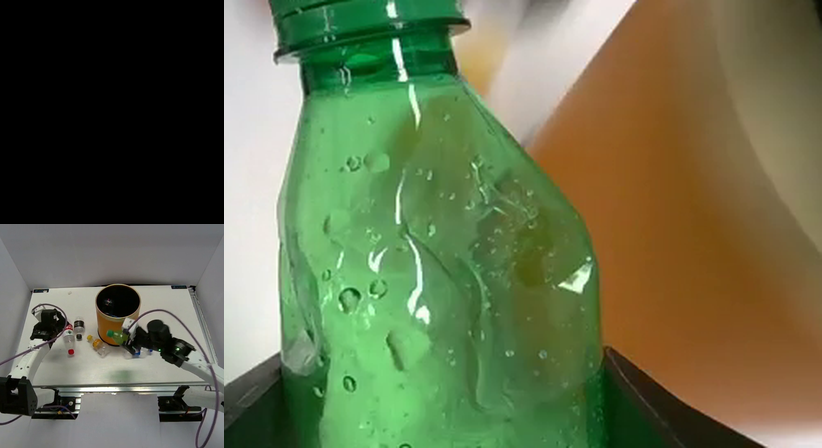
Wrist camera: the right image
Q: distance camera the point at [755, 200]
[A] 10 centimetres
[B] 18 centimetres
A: B
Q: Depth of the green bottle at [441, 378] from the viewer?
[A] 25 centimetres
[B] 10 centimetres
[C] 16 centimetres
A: B
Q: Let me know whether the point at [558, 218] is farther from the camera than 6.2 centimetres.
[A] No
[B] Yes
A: B
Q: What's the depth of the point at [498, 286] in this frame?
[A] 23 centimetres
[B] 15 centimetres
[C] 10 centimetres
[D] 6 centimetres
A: C
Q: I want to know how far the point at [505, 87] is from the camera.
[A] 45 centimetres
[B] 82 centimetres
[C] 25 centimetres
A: A
